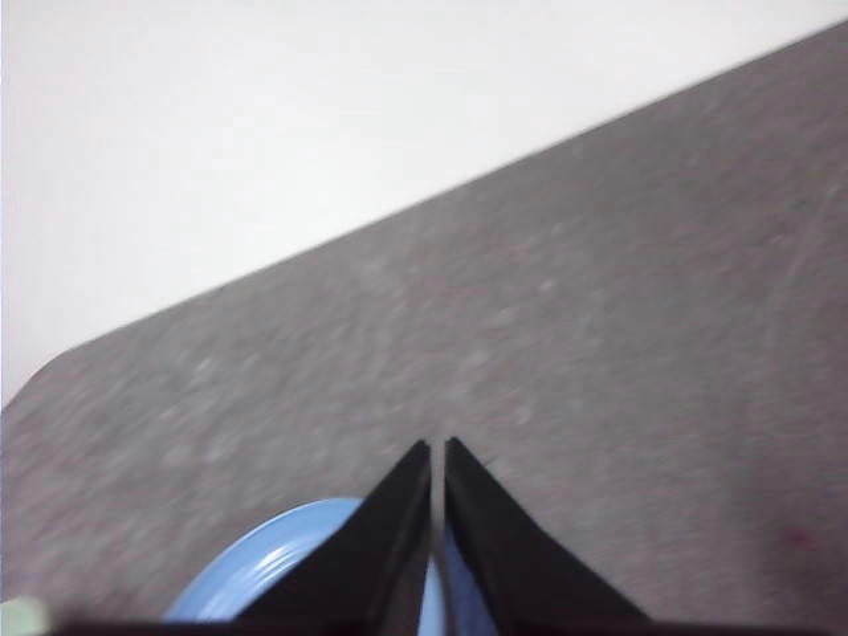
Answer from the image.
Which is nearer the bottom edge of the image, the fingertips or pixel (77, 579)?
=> pixel (77, 579)
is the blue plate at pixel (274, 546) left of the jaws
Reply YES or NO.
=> YES
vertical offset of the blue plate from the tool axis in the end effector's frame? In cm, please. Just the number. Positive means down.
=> 20.4
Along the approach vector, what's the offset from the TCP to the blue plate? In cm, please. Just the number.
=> 20.0
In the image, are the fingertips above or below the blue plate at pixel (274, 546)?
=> above
